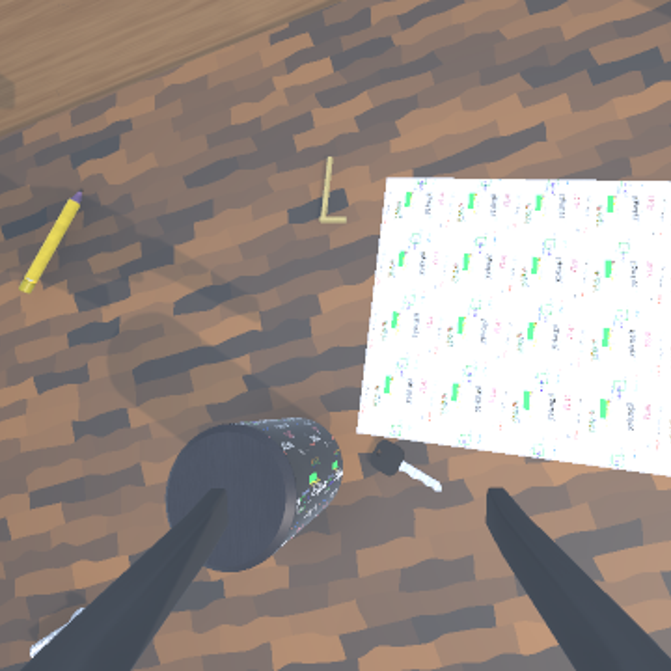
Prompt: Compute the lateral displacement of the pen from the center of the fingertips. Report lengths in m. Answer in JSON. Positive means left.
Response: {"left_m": 0.291}

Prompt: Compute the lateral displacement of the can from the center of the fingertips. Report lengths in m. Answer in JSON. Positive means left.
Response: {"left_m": 0.051}

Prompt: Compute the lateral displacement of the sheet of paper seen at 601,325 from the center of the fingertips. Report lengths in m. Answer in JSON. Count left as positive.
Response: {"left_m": -0.173}

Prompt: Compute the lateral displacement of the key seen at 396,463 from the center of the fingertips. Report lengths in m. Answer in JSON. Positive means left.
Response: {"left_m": -0.026}

